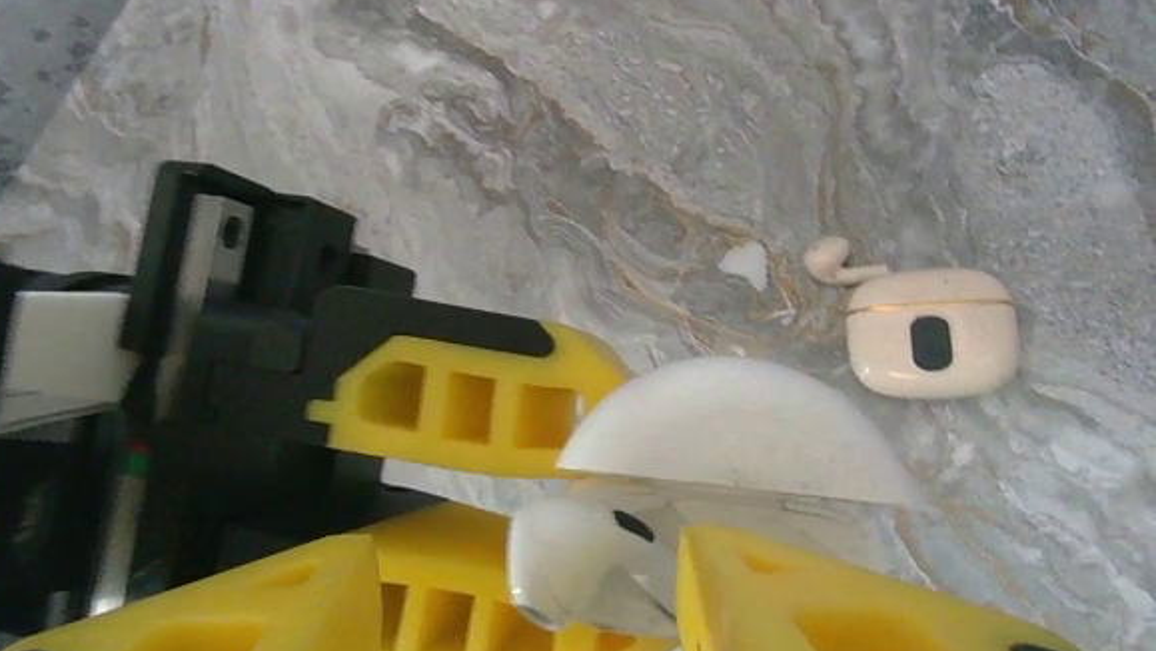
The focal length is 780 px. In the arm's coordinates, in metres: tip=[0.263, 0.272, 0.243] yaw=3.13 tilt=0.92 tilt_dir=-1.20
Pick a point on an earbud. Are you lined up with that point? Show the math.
Earbud: at (825, 256)
Spot straight below the gripper: (575, 569)
Error right in the image ≈ 0.029 m
Error up in the image ≈ 0.114 m
Image right, in the arm's axes = (cos(yaw), sin(yaw)) = (cos(3.13), sin(3.13)) = (-1.000, 0.012)
Image up, in the arm's axes = (-sin(yaw), cos(yaw)) = (-0.012, -1.000)
Move = error right × image right + error up × image up = 0.029 × (-1.000, 0.012) + 0.114 × (-0.012, -1.000) = (-0.030, -0.114) m
New position = tip + move = (0.263, 0.272) + (-0.030, -0.114) = (0.233, 0.158) m
Distance to move = √((-0.030)² + (-0.114)²) = 0.118 m
Lined up (within 0.02 m)? 0.118 ≥ 0.02, so no
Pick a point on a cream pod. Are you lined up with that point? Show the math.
Cream pod: at (931, 332)
Spot straight below the gripper: (575, 569)
Error right in the image ≈ 0.058 m
Error up in the image ≈ 0.077 m
Image right, in the arm's axes = (cos(yaw), sin(yaw)) = (cos(3.13), sin(3.13)) = (-1.000, 0.012)
Image up, in the arm's axes = (-sin(yaw), cos(yaw)) = (-0.012, -1.000)
Move = error right × image right + error up × image up = 0.058 × (-1.000, 0.012) + 0.077 × (-0.012, -1.000) = (-0.059, -0.076) m
New position = tip + move = (0.263, 0.272) + (-0.059, -0.076) = (0.204, 0.196) m
Distance to move = √((-0.059)² + (-0.076)²) = 0.096 m
Lined up (within 0.02 m)? 0.096 ≥ 0.02, so no
